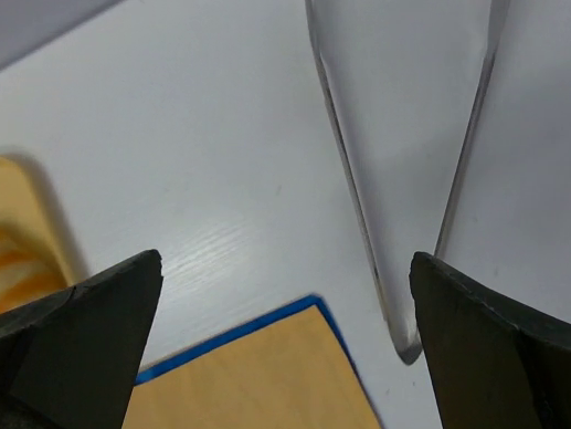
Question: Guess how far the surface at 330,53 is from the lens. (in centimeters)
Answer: 31.7 centimetres

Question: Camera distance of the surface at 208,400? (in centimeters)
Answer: 33.2 centimetres

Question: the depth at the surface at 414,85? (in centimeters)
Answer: 30.8 centimetres

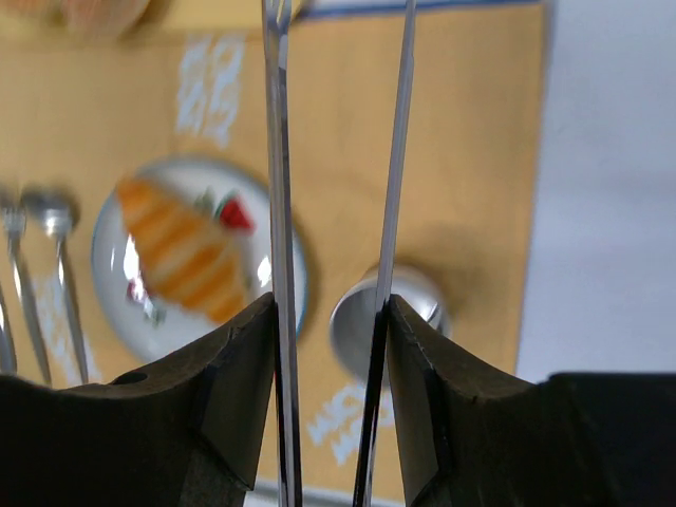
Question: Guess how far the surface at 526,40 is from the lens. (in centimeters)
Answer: 28.2 centimetres

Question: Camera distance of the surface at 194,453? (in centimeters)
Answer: 6.9 centimetres

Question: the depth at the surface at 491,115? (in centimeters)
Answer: 29.6 centimetres

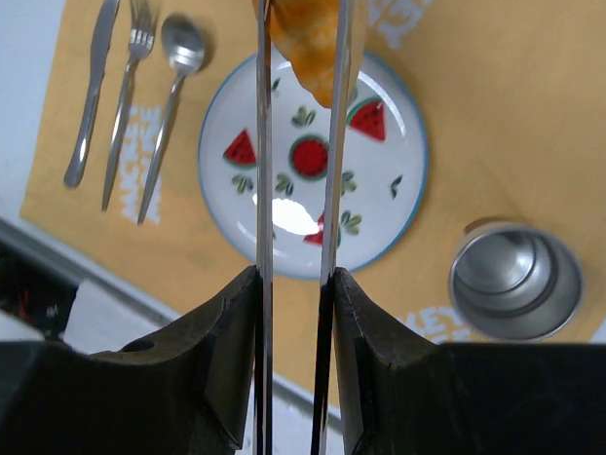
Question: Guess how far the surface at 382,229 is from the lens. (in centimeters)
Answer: 32.7 centimetres

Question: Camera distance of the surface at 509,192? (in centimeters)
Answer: 29.9 centimetres

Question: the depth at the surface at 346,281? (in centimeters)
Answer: 12.1 centimetres

